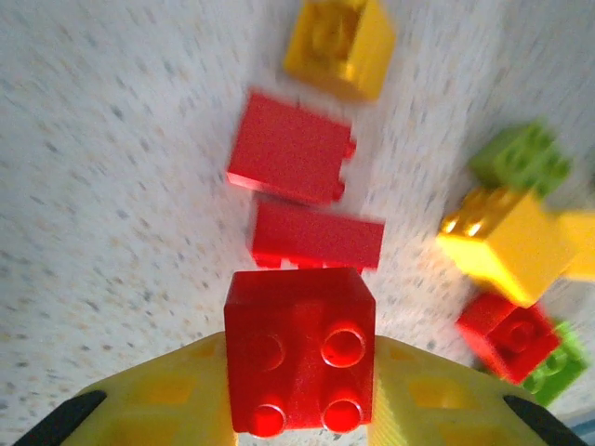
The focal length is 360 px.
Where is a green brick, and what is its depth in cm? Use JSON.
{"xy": [522, 160], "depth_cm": 16.2}
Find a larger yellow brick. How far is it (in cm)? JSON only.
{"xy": [500, 239], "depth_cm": 14.7}
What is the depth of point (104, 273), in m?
0.144
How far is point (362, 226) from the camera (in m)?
0.133
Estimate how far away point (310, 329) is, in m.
0.078
